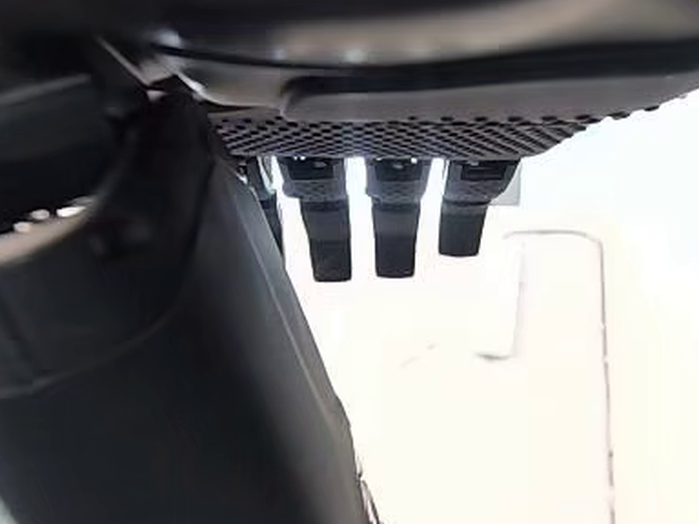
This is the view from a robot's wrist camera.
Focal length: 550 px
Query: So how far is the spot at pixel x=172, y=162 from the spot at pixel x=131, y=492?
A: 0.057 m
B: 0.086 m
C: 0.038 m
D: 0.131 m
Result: C: 0.038 m
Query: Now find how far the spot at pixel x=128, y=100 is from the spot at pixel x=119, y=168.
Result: 0.009 m
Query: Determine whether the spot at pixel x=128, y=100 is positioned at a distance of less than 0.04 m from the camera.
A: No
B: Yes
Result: A: No
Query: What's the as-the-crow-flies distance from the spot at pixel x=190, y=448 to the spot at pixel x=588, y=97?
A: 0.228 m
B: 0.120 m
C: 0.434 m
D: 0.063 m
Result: D: 0.063 m
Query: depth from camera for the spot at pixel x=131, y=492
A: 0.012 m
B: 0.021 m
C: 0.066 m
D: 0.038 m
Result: C: 0.066 m
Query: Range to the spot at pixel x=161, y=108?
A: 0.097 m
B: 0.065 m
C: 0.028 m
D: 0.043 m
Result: B: 0.065 m
